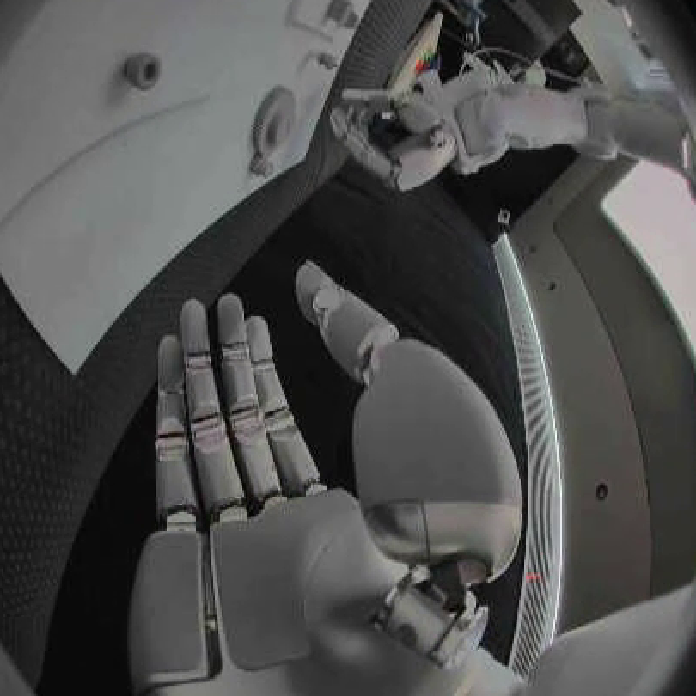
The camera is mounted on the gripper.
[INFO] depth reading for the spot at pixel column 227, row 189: 19 cm
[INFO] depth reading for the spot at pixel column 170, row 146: 10 cm
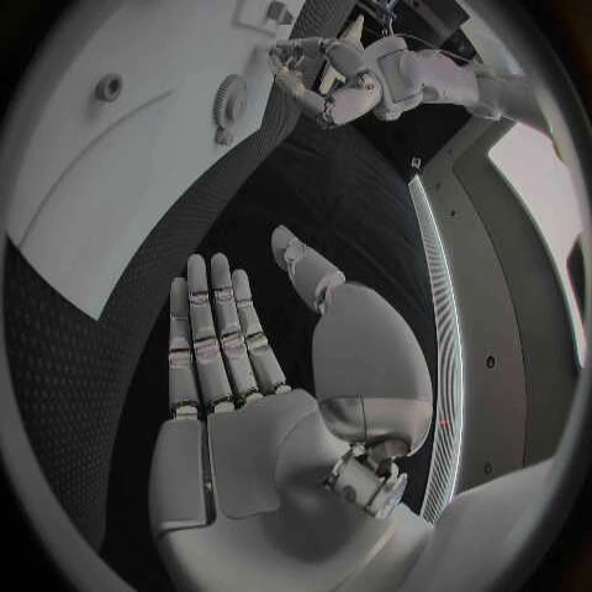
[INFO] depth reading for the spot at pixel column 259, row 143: 36 cm
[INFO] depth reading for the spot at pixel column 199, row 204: 24 cm
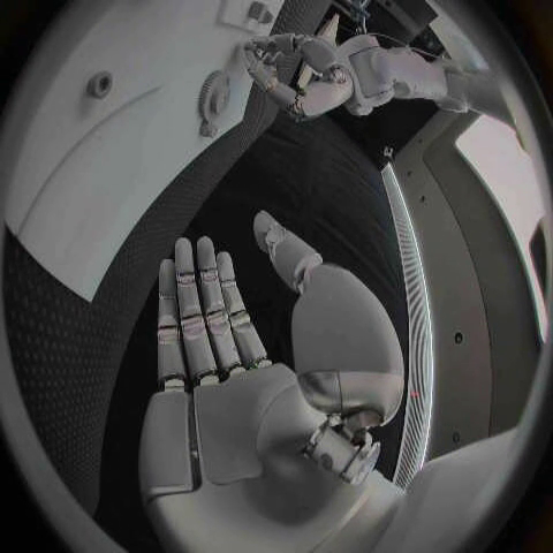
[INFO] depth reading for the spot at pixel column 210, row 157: 27 cm
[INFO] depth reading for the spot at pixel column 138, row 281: 20 cm
